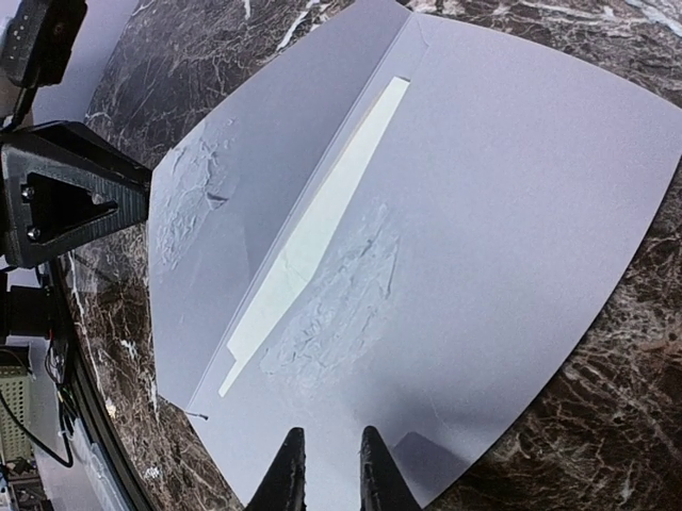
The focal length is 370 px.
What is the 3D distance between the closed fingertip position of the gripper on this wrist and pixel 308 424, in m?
0.035

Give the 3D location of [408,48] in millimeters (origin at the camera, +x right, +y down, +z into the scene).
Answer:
(30, -80, 122)

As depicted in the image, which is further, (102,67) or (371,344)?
(102,67)

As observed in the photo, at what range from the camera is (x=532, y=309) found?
0.292 ft

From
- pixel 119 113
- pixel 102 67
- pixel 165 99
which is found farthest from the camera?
pixel 102 67

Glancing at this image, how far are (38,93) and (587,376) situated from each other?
0.629 m

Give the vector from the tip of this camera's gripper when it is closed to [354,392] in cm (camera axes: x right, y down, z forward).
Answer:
(0.7, -0.6, 2.4)

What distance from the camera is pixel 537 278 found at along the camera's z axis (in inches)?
3.51

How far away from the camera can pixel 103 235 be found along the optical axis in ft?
0.518

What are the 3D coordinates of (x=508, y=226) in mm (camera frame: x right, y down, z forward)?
(51, -9, 96)

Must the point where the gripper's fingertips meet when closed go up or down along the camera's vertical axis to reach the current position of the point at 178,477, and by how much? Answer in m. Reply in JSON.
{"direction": "down", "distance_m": 0.082}

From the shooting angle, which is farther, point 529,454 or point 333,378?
point 333,378

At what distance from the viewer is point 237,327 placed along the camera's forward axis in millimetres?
153

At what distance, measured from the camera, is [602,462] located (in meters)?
0.070

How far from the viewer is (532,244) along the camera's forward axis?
91mm

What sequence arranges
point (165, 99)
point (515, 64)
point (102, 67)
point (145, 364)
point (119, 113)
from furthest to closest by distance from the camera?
point (102, 67), point (119, 113), point (165, 99), point (145, 364), point (515, 64)

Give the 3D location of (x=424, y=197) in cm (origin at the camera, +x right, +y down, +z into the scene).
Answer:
(3.0, -1.9, 11.2)

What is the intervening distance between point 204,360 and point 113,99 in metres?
0.342

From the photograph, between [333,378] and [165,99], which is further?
[165,99]

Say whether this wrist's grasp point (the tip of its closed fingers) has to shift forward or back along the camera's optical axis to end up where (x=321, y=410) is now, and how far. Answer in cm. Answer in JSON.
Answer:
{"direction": "forward", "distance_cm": 3.0}

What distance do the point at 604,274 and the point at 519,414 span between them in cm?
4.5

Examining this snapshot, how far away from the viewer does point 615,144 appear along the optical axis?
0.258 ft

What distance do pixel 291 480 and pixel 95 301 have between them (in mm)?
295

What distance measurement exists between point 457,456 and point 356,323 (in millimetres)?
55

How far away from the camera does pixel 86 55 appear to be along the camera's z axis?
0.392m

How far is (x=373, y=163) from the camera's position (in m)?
0.125

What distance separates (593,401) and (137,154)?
0.314 metres
